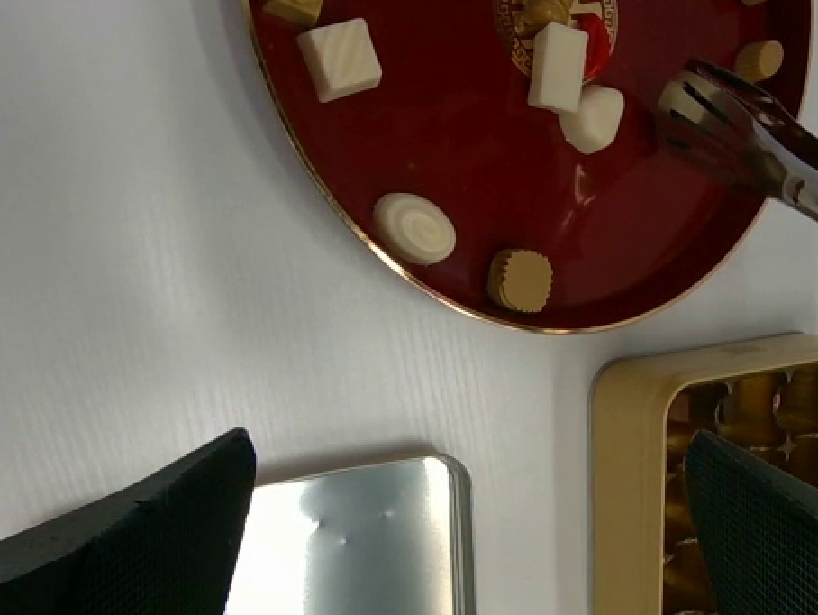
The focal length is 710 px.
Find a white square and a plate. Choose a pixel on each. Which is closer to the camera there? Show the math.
White square: at (341, 56), depth ≈ 27.6 cm
Plate: at (633, 228), depth ≈ 37.2 cm
Depths: 27.6 < 37.2
Closer: white square
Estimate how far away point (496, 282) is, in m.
0.32
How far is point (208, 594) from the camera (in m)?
0.12
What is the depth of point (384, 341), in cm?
32.0
